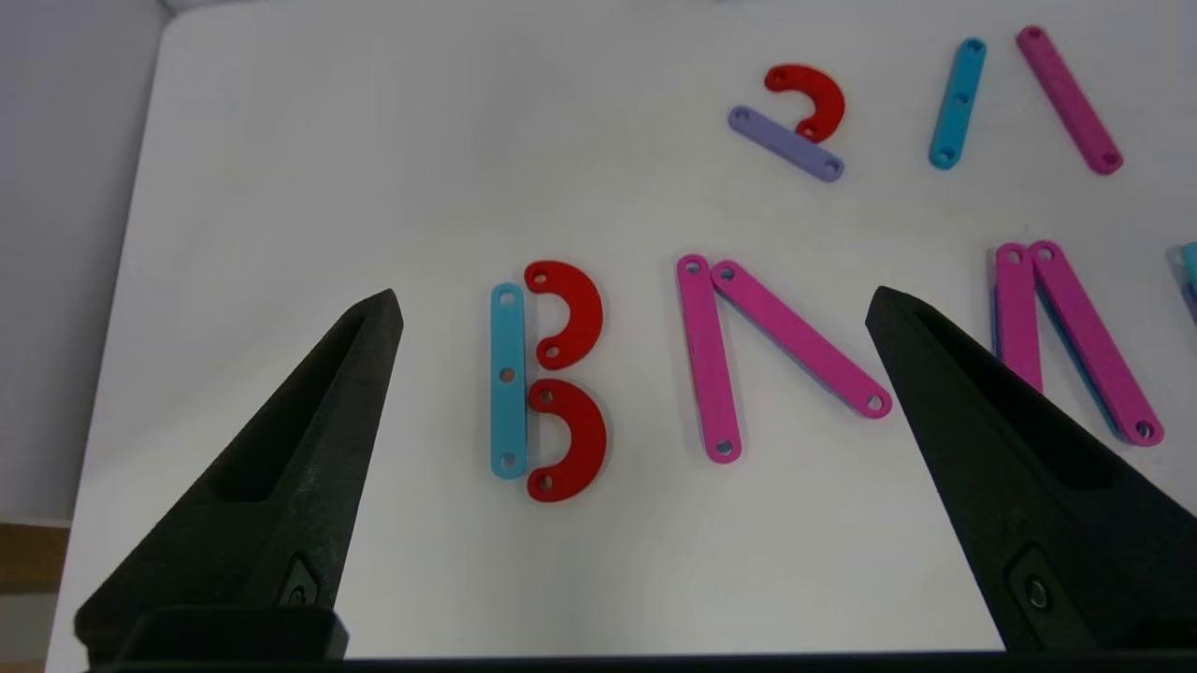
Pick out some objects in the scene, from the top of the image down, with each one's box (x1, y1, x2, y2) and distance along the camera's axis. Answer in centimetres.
- pink plastic strip: [1017, 25, 1123, 175]; 39.9 cm
- blue plastic strip: [929, 37, 987, 170]; 40.4 cm
- red curved plastic piece: [764, 64, 845, 143]; 42.5 cm
- blue plastic strip: [728, 106, 844, 182]; 40.5 cm
- pink plastic strip: [1028, 241, 1164, 446]; 33.4 cm
- pink plastic strip: [995, 243, 1043, 393]; 35.5 cm
- pink plastic strip: [676, 255, 742, 464]; 34.3 cm
- pink plastic strip: [711, 260, 892, 419]; 36.0 cm
- red curved plastic piece: [525, 261, 603, 370]; 36.9 cm
- blue plastic strip: [490, 282, 527, 480]; 34.4 cm
- red curved plastic piece: [527, 379, 607, 502]; 34.1 cm

